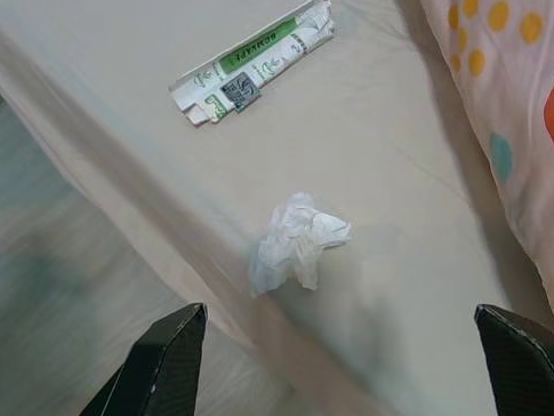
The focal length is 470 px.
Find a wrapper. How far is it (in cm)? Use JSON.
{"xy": [256, 61], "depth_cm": 37.4}
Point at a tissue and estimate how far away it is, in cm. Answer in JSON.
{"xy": [296, 242], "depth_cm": 30.6}
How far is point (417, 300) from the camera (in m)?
0.310
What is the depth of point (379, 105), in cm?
36.1
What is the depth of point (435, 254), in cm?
31.9
